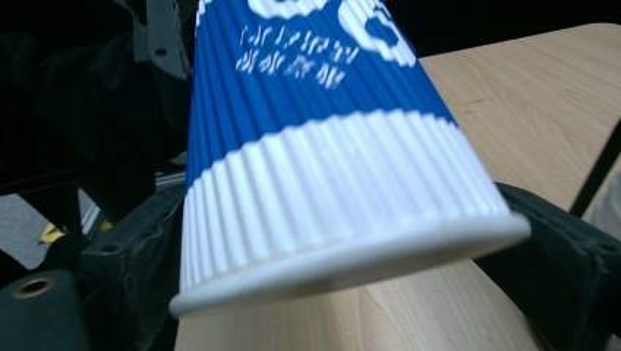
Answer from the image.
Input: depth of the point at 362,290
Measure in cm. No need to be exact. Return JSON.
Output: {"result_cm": 22}
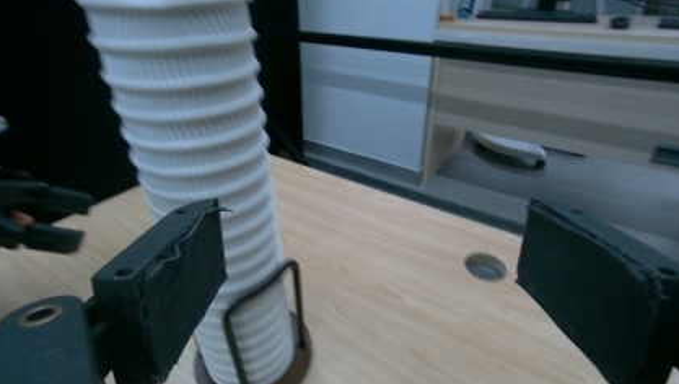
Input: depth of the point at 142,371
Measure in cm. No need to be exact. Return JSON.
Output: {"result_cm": 7}
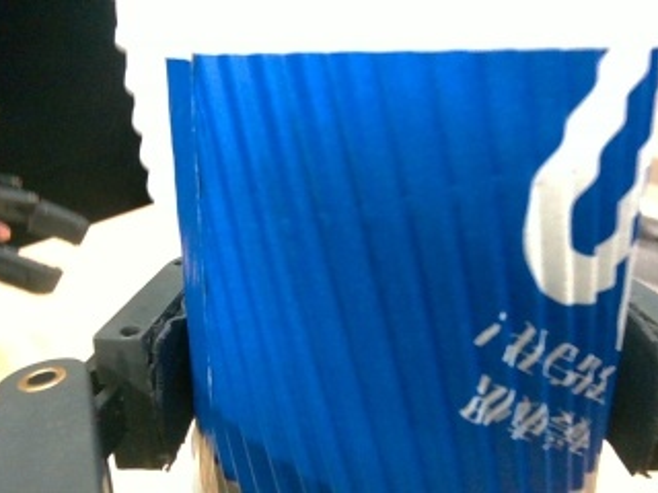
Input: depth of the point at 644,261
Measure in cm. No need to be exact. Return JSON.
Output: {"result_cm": 153}
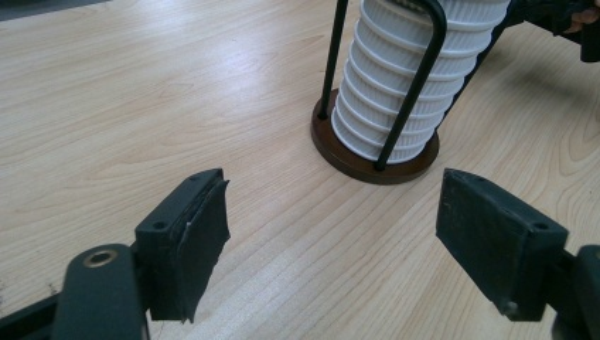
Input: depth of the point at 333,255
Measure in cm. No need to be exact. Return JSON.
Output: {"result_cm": 19}
